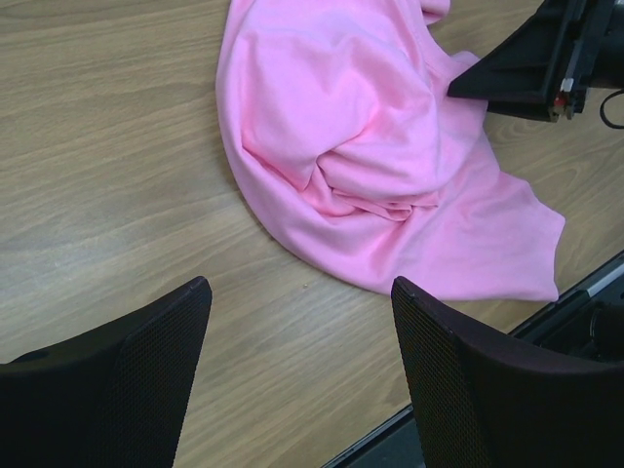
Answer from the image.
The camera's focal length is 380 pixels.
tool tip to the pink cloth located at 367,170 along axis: 6 inches
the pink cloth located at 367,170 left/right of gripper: Right
